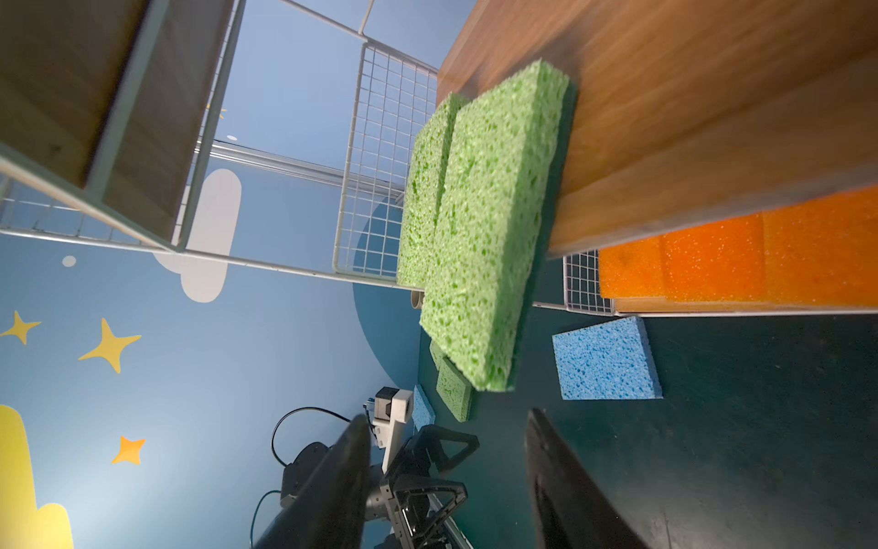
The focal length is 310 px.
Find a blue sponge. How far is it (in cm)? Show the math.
Position in the image: (605, 363)
Opposite edges: (558, 373), (652, 356)
Size in the image = √((652 − 558)² + (373 − 356)²) = 96 px
Real size ≈ 11.6 cm
Distance from the camera = focal length × real size ÷ size in the image = 310 × 11.6 ÷ 96 = 37.5 cm
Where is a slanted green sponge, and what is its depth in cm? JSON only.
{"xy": [452, 385], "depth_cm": 64.0}
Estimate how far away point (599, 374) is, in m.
0.352
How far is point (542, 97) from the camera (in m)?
0.110
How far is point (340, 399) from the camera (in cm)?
83.9
